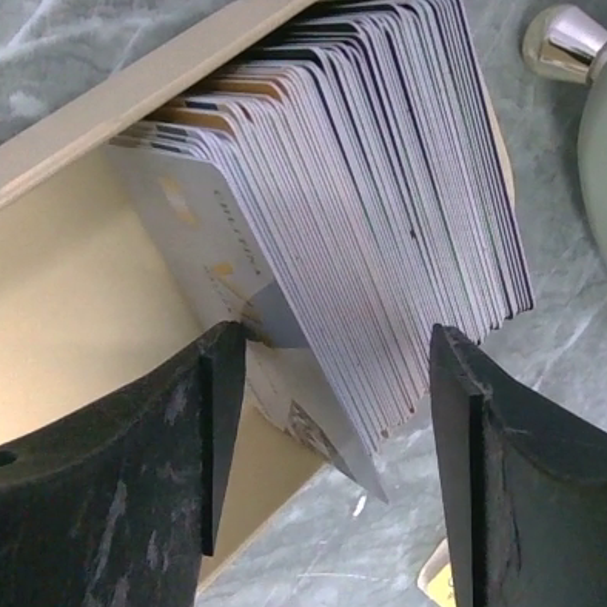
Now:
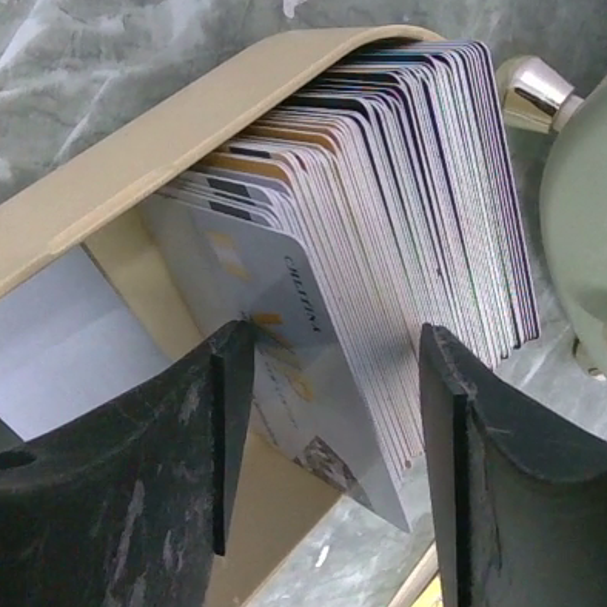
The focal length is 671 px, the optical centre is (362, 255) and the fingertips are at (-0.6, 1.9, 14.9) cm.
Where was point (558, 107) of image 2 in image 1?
[594, 55]
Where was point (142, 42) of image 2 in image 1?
out of view
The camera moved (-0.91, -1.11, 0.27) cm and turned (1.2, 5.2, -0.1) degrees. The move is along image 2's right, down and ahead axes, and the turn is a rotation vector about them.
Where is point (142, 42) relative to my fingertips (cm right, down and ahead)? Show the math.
Match in image 1: out of view, so can't triangulate
Estimated depth ≈ 15.4 cm
Right of the camera = (x - centre x) × depth / focal length = (142 - 362) × 15.4 / 671 = -5.0 cm
Down from the camera = (y - centre y) × depth / focal length = (42 - 255) × 15.4 / 671 = -4.9 cm
Offset = (right, down, depth) - fingertips = (-5.0, -4.9, 15.4) - (-0.6, 1.9, 14.9) = (-4.4, -6.8, 0.5) cm
Between the fingers? no
